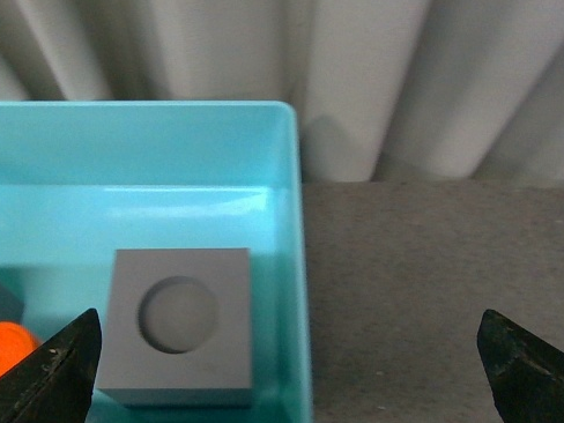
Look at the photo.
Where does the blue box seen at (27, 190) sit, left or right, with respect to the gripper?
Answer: left
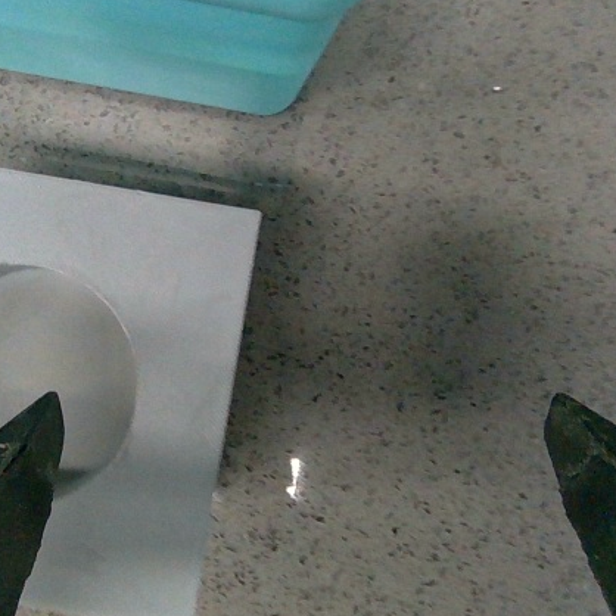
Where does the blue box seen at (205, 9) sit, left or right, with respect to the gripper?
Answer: left
